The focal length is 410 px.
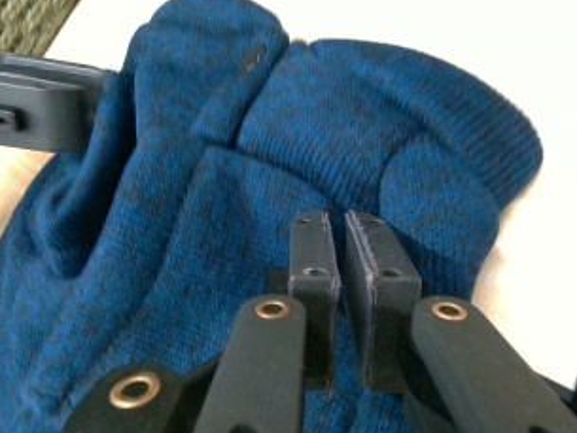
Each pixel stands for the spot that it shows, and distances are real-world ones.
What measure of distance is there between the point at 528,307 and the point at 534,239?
16mm

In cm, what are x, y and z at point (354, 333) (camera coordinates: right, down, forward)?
(1.3, 2.4, 8.3)

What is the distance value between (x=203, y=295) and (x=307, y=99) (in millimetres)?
58

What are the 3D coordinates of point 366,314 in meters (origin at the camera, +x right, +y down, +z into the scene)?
(0.014, 0.018, 0.074)

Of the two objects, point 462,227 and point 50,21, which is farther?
point 50,21

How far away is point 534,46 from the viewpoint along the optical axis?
109 millimetres

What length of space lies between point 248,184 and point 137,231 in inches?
1.31

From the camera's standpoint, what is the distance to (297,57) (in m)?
0.12

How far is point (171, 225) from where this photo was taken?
0.11m

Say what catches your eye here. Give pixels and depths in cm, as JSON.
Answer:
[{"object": "knit", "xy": [320, 127], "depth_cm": 10.2}]

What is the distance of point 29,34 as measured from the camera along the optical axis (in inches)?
10.54

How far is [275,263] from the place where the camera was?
0.339 feet

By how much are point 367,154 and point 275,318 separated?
49 millimetres

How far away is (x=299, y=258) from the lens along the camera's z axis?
7.7cm

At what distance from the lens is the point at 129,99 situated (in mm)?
145

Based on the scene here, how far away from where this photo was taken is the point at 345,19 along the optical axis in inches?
5.78

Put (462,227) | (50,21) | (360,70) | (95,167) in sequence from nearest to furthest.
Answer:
(462,227) → (360,70) → (95,167) → (50,21)

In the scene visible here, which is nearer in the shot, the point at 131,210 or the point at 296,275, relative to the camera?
the point at 296,275
